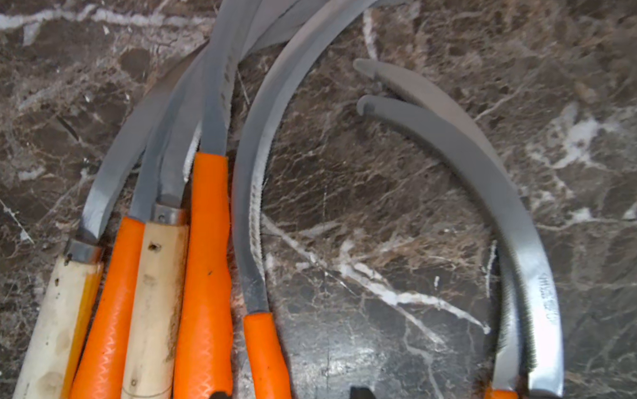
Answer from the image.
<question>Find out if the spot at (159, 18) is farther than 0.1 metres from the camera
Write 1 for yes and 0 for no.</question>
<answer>1</answer>
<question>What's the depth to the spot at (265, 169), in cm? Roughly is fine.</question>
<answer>Roughly 17 centimetres from the viewpoint.</answer>
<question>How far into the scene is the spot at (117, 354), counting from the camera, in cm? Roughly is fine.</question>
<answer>Maybe 15 centimetres.</answer>
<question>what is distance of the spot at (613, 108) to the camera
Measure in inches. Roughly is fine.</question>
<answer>Around 7 inches.</answer>
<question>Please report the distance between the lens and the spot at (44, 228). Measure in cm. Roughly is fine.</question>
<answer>Its depth is about 16 centimetres.</answer>
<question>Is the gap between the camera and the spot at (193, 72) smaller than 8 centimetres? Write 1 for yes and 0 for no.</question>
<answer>0</answer>
